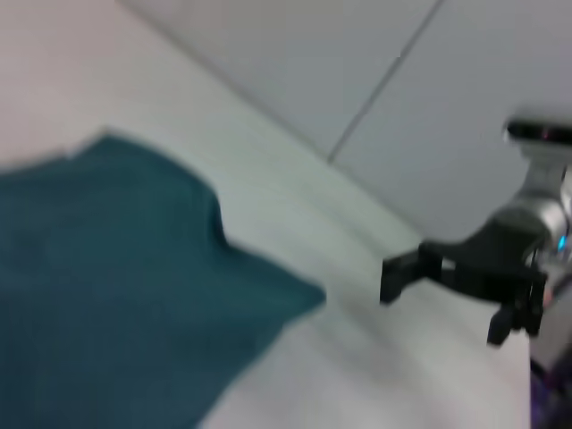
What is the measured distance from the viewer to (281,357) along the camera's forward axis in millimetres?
392

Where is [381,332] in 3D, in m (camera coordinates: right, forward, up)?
(0.095, 0.514, -0.107)

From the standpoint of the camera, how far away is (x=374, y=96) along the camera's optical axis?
864 mm

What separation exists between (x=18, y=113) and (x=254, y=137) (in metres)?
0.378

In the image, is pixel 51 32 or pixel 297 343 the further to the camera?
pixel 51 32

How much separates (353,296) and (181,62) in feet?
1.810

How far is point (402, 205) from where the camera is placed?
2.897ft

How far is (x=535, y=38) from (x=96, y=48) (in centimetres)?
59.7

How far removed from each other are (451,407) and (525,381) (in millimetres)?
192

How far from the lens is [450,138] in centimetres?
83.3

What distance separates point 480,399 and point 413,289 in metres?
0.166

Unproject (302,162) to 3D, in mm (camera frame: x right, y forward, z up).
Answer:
(35, 832, 86)

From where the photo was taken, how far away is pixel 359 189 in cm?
88.5

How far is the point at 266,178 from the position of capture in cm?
68.0

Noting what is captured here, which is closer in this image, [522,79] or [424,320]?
[424,320]

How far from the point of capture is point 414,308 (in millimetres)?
606

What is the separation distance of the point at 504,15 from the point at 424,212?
0.305 m

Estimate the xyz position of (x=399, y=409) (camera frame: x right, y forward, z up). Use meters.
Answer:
(0.093, 0.425, -0.149)

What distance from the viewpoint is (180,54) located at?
945 mm

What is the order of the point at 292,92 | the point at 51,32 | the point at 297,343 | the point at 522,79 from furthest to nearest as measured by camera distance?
the point at 292,92 > the point at 522,79 > the point at 51,32 > the point at 297,343

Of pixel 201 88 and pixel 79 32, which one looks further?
pixel 201 88

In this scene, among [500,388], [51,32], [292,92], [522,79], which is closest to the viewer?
[500,388]

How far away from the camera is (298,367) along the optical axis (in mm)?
393
